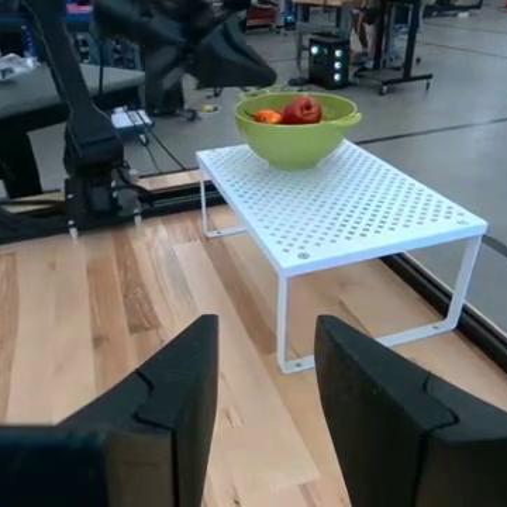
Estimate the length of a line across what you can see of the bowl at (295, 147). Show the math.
Real span ~ 12.3 cm
Opposite edges: (240, 128), (346, 133)
Span in pixels = sqrt((346 - 240)**2 + (133 - 128)**2) = 106 px
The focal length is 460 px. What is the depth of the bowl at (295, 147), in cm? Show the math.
Distance from the camera = focal length * real span / span in pixels = 460 * 12.3 / 106 = 53.4 cm
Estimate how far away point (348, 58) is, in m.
4.519
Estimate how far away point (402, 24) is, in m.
5.005
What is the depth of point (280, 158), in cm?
55.5
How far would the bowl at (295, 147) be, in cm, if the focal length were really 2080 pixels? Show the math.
Distance from the camera = focal length * real span / span in pixels = 2080 * 12.3 / 106 = 241.4 cm
